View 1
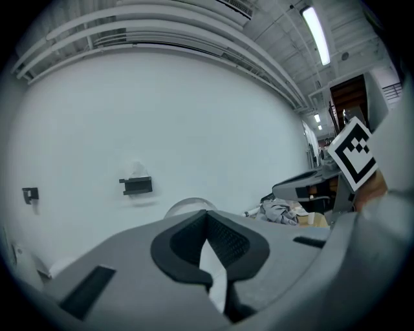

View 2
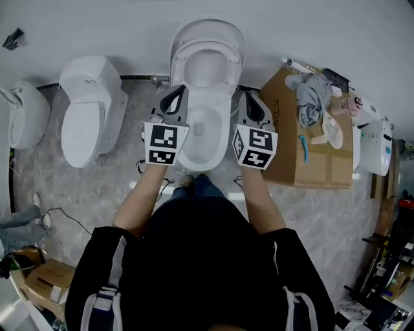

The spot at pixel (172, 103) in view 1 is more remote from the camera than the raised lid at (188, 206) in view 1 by 21.3 cm.
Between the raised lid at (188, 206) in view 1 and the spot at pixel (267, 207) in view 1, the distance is 60.8 cm.
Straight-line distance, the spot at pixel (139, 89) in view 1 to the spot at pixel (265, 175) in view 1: 149.0 cm.
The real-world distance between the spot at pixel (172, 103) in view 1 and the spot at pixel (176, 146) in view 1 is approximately 36.3 cm.
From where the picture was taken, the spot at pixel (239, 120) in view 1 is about 96.3 cm away.
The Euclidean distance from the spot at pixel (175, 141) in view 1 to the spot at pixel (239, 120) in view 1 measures 71.9 cm.
